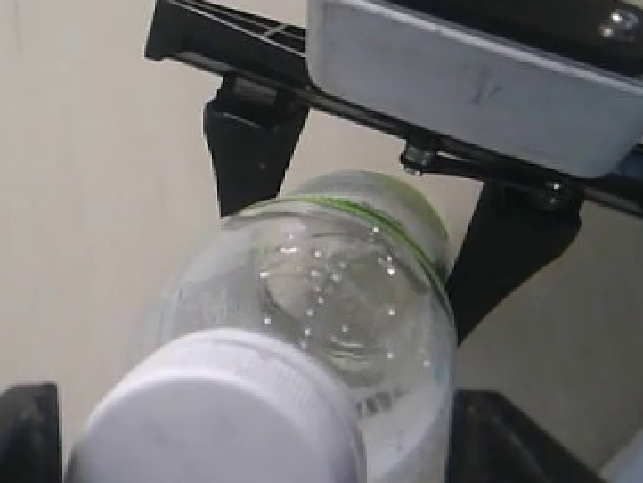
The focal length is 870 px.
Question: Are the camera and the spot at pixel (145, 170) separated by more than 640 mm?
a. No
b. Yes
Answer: a

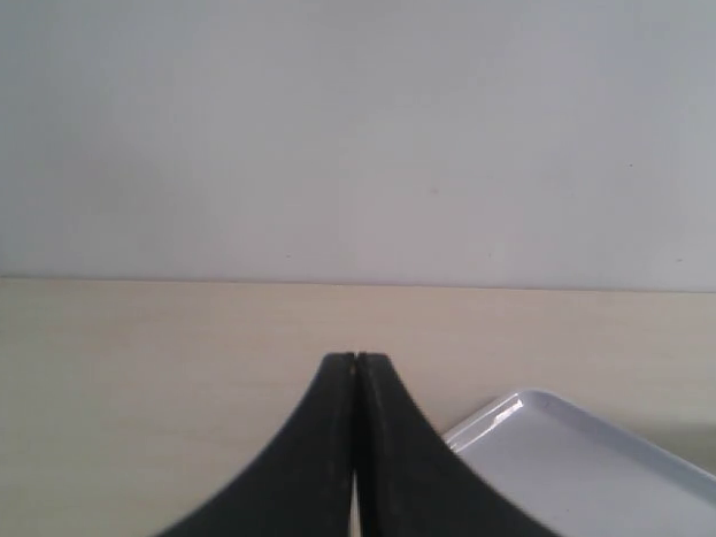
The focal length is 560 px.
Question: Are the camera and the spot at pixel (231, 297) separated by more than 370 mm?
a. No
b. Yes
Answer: b

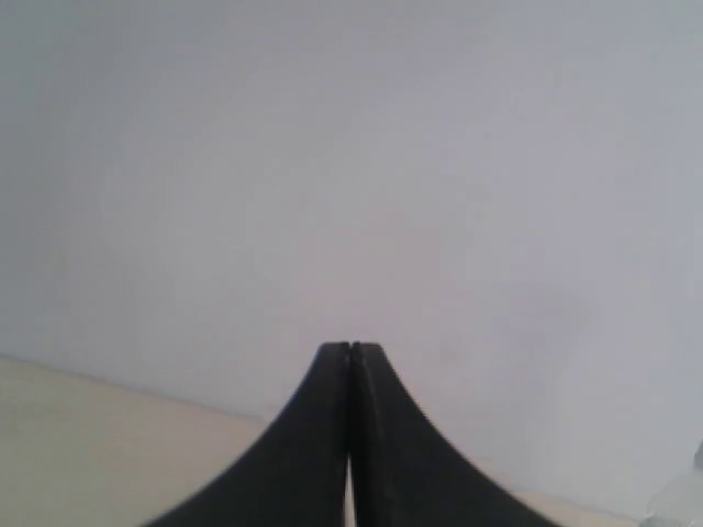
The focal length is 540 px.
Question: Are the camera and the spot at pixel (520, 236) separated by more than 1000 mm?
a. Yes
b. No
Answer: b

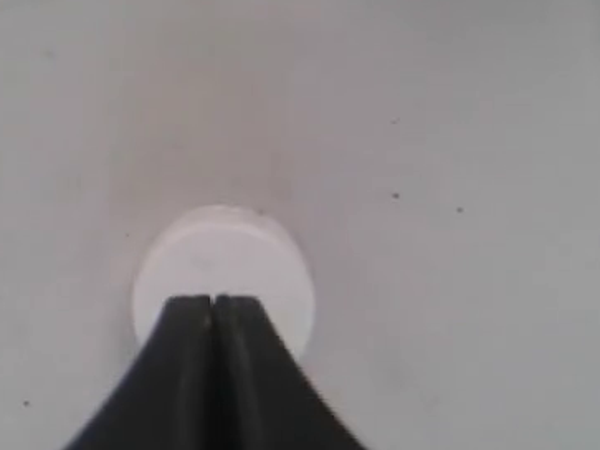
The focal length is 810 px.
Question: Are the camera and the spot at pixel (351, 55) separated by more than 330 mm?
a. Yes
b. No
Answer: b

